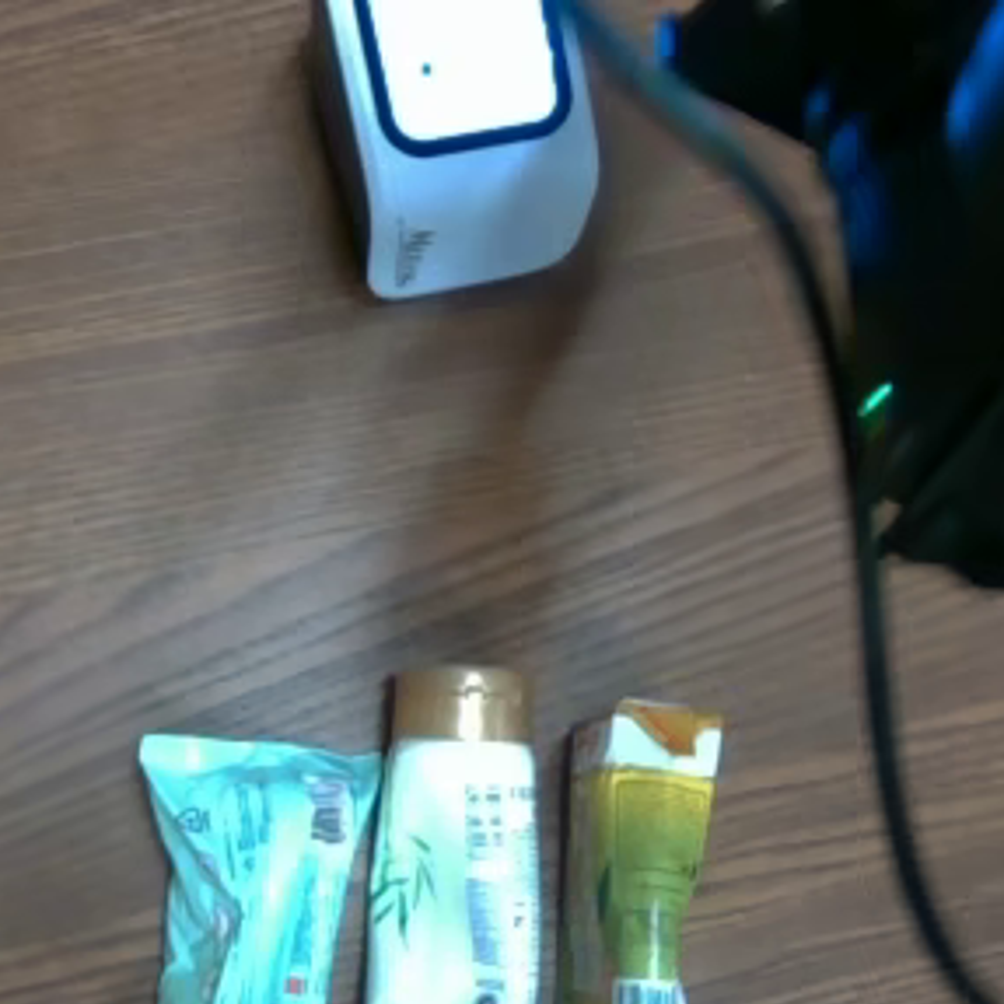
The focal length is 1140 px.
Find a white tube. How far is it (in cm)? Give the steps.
Location: (453, 963)
Endpoints: (369, 960), (537, 971)
Span in the image = sqrt((537 - 369)**2 + (971 - 960)**2) = 168 px
Real span ~ 5.5 cm
Distance from the camera = focal length * real span / span in the image = 1140 * 5.5 / 168 = 37.3 cm
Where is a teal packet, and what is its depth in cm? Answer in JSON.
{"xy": [257, 802], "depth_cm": 38.4}
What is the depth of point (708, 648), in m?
0.45
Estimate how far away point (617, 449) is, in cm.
46.0
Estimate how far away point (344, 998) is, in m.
0.40
